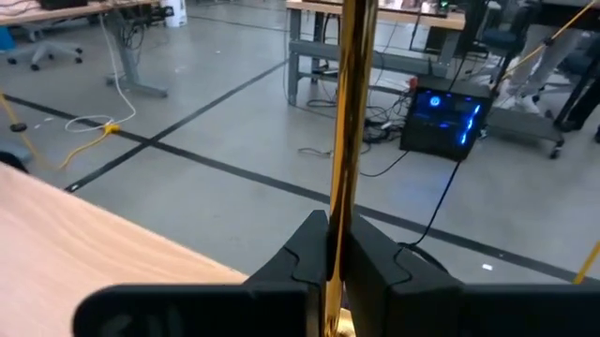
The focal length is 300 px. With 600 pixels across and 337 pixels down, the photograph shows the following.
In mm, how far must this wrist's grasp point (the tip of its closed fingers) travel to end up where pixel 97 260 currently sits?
174

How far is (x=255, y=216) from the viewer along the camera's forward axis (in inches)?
62.30

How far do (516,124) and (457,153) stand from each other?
67.4cm

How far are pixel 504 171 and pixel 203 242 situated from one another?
76.53 inches

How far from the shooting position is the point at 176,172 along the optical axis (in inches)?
72.83

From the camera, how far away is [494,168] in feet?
6.692

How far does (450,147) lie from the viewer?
2091mm

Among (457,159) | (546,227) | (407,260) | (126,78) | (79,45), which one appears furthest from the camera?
(79,45)

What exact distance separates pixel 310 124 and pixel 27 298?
2290 mm

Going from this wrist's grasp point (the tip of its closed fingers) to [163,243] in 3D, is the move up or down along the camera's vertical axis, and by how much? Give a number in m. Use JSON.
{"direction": "down", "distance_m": 0.033}

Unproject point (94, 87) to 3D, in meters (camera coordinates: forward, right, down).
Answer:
(2.796, -1.924, -0.770)

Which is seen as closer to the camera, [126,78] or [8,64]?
[126,78]

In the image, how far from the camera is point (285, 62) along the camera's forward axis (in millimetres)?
3596

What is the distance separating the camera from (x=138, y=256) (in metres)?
0.202

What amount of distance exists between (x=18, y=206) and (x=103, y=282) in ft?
0.375

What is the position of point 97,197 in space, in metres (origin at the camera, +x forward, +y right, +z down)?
(1.651, -1.115, 0.153)

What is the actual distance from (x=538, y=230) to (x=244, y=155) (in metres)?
1.747

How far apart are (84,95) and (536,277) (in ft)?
11.263

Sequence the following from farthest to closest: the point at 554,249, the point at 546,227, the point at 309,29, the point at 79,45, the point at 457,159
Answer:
the point at 79,45
the point at 309,29
the point at 457,159
the point at 546,227
the point at 554,249

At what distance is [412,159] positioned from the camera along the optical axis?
2.079 m

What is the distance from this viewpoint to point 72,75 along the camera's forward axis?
2.990m

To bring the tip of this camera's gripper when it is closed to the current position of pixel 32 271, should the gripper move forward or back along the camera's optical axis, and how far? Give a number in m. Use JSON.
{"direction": "forward", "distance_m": 0.080}

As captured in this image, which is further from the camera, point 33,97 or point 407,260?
point 33,97

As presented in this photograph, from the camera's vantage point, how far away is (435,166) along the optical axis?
202.9cm

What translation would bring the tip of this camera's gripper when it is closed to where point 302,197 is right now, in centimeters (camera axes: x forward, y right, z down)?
(161.8, -0.3, 13.4)

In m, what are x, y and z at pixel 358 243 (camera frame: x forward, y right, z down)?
(0.077, 0.015, 0.019)

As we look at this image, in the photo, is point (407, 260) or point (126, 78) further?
point (126, 78)
